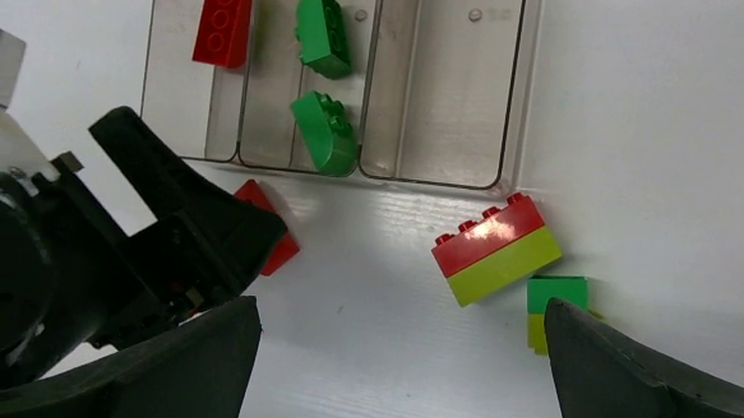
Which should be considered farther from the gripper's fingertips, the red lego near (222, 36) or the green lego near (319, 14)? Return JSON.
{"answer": "red lego"}
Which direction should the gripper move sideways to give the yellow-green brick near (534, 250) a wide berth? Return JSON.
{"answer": "left"}
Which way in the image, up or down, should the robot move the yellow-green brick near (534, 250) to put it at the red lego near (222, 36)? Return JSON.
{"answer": "up"}
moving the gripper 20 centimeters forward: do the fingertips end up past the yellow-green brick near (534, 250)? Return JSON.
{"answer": true}
